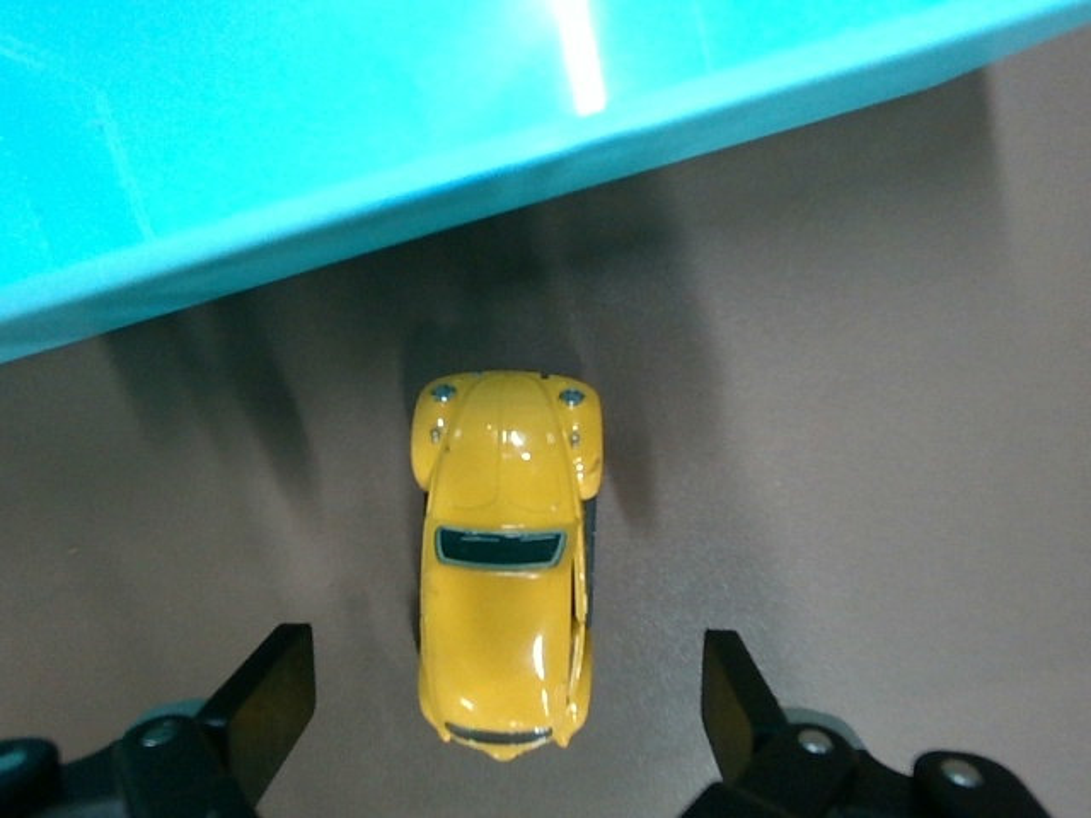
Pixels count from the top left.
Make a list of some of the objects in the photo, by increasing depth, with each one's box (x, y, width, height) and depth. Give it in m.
- yellow toy car: [411, 372, 192, 388], 0.156 m
- turquoise plastic bin: [0, 0, 1091, 361], 0.167 m

